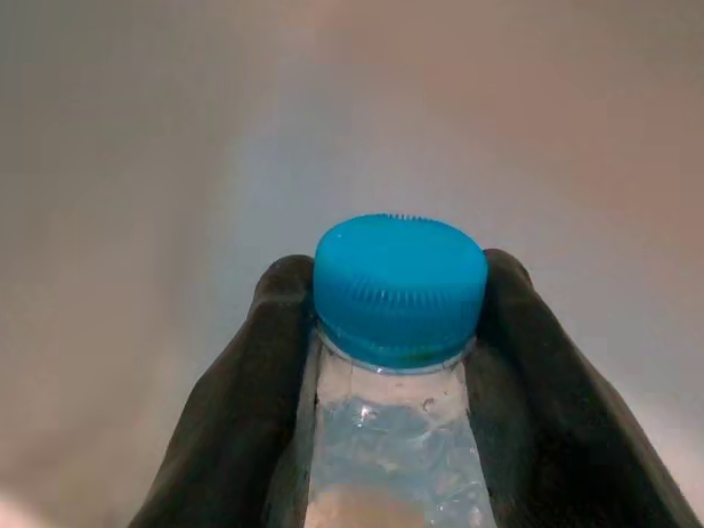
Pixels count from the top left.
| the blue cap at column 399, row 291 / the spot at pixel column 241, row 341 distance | 2.5 centimeters |
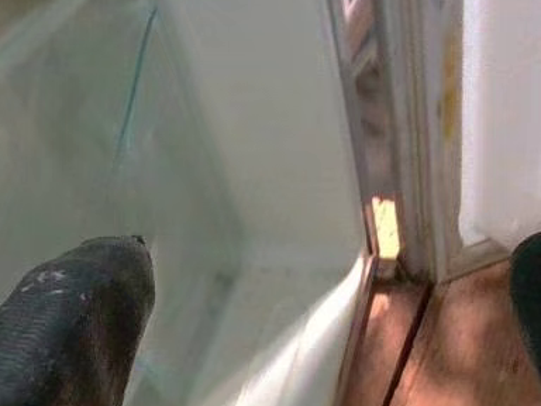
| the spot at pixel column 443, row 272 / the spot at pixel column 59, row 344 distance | 36.2 centimeters |
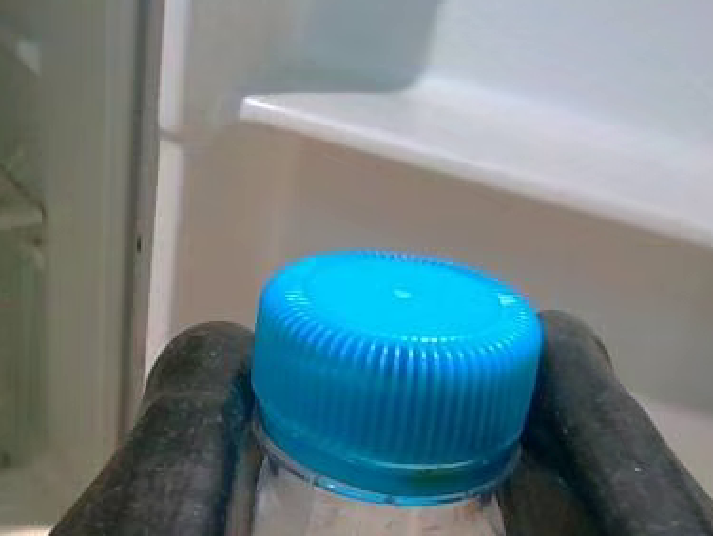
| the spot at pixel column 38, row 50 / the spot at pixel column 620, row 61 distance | 33.8 centimeters |
